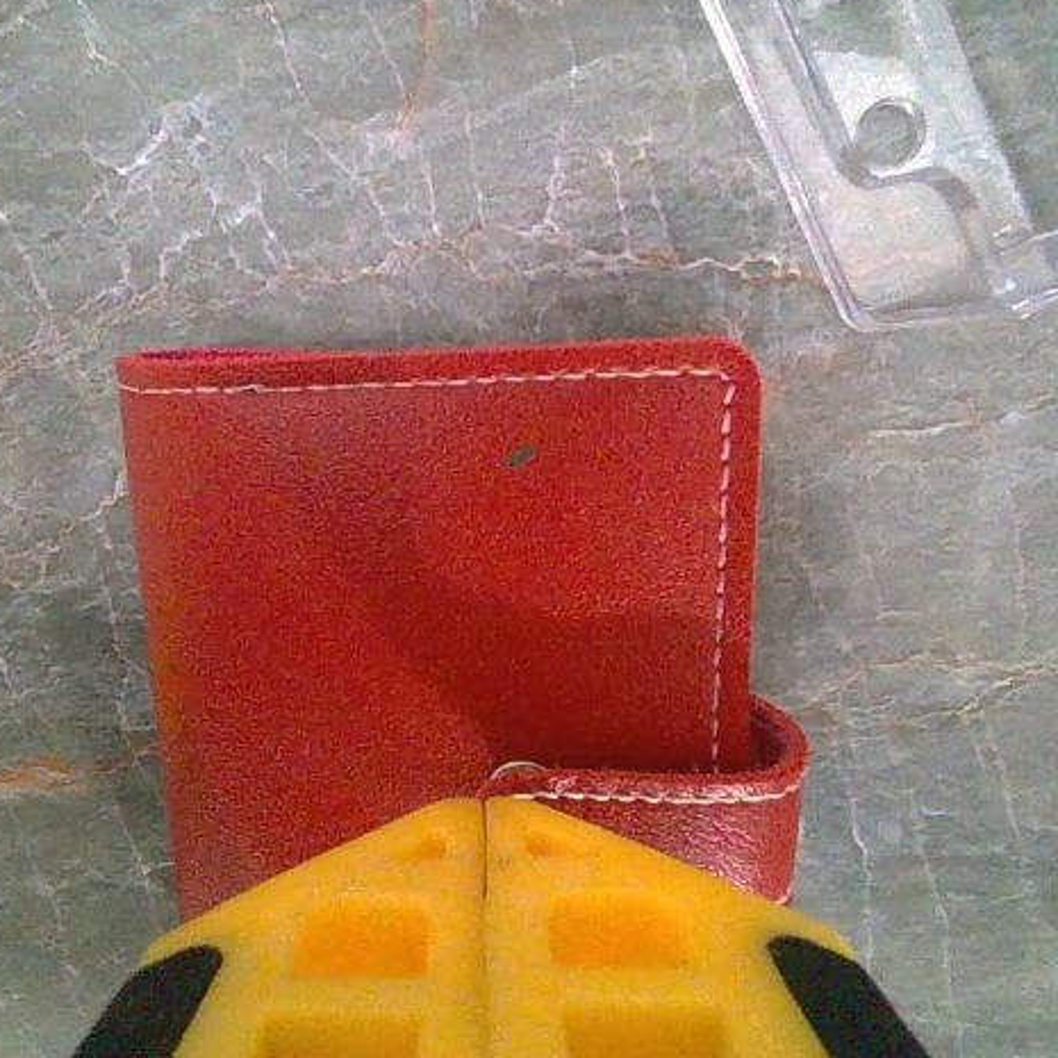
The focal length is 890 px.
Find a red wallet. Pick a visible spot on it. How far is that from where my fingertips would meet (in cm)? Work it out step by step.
Where the fingertips would meet: at (488, 839), depth ~ 9.3 cm
Red wallet: at (442, 569), depth ~ 9.9 cm
Forward = object depth - fingertip depth = 9.9 - 9.3 = 0.6 cm
Right of the fingertips ~ -0.5 cm
Down from the fingertips ~ -2.8 cm
Total distance = sqrt(forward**2 + right**2 + down**2) = sqrt(0.6**2 + (-0.5)**2 + (-2.8)**2) = 2.9 cm
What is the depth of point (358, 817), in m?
0.106
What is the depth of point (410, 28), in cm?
10.4
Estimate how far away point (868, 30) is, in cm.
9.6
